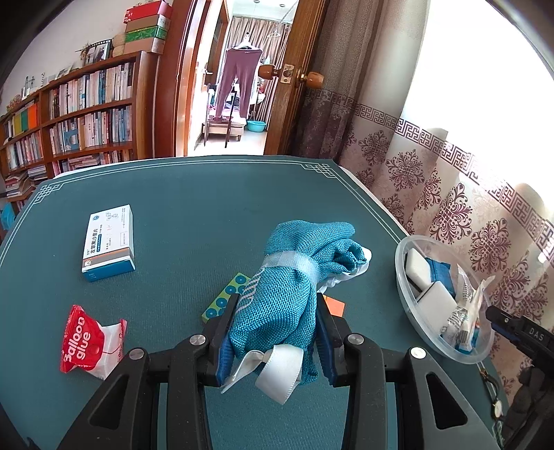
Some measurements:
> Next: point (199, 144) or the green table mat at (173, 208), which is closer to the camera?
The green table mat at (173, 208).
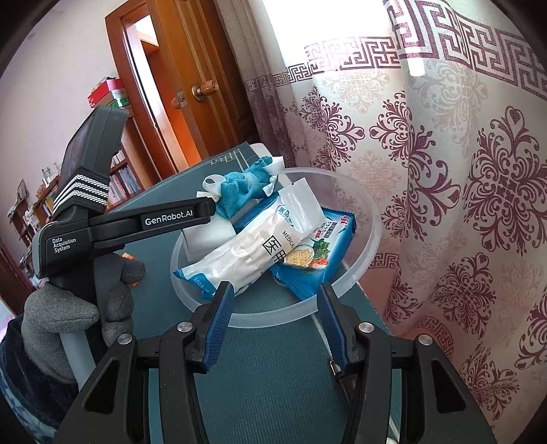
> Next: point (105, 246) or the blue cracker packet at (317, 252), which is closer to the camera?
Point (105, 246).
